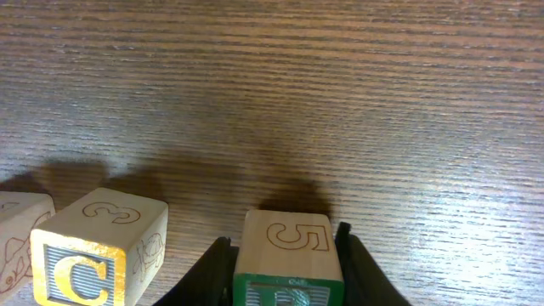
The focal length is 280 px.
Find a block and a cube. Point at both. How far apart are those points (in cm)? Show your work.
Block: pixel (97, 246), depth ~ 8.1 cm
Cube: pixel (27, 208), depth ~ 10.1 cm
Difference in the image plane ~ 3.9 cm
Depth difference = 10.1 - 8.1 = 2.0 cm
Straight-line distance = sqrt(difference in the image plane**2 + depth difference**2) = sqrt(3.9**2 + 2.0**2) = 4.4 cm
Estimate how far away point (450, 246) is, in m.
0.105
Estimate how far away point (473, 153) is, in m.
0.094
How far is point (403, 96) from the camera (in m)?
0.091
